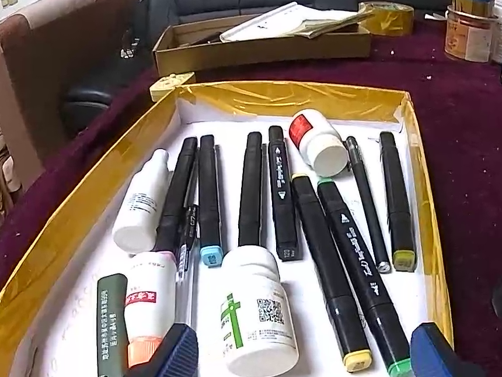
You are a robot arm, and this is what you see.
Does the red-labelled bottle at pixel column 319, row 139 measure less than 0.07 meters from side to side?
yes

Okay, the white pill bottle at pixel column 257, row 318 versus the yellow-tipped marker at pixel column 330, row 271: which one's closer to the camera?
the white pill bottle

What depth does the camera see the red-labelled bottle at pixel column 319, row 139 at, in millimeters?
258 millimeters

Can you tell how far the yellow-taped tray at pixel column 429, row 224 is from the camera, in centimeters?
18.4 centimeters

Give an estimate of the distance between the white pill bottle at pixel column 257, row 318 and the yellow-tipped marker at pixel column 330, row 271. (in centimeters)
5.5 centimeters

